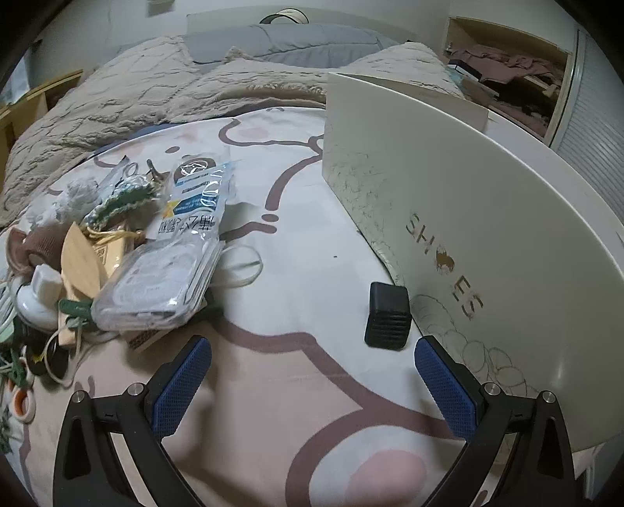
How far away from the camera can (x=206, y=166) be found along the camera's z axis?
20.6 cm

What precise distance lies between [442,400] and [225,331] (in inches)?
4.69

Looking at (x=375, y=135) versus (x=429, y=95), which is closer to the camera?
(x=375, y=135)

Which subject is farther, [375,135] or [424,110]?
[375,135]

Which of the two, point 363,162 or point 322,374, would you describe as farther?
point 363,162

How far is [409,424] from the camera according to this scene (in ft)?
0.34

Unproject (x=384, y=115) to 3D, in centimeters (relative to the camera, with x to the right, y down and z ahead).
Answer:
(4.2, -9.1, 11.8)

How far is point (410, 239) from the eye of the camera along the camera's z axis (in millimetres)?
131

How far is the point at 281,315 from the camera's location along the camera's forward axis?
142mm

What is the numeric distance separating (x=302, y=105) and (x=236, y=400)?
16.76 inches

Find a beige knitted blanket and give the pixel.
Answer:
(155, 90)

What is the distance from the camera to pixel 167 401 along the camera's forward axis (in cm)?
6.3

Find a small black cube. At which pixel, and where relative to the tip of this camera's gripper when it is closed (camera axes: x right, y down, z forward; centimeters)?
(387, 321), offset (3.8, -0.8, -0.7)

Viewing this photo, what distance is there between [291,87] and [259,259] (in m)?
0.35

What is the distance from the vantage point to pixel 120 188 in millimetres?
157

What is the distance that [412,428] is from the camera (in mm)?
102

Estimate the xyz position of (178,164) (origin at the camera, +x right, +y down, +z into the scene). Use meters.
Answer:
(-0.144, -0.110, 0.210)

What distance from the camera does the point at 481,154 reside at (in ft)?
0.23

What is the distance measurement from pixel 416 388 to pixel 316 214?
0.15 metres

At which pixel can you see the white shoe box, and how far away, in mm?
(487, 242), 78 mm
